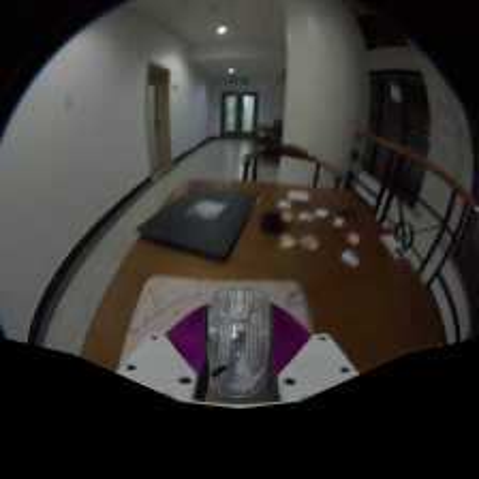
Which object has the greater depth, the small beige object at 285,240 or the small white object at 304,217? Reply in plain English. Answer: Probably the small white object.
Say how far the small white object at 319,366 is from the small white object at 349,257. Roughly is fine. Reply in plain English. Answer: Estimated: 14 in.
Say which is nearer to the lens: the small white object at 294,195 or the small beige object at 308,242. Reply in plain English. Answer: The small beige object is closer to the camera.
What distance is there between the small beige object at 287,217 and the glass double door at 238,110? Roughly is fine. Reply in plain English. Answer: Around 277 in.
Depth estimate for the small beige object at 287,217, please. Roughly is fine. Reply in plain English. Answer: Approximately 19 in.
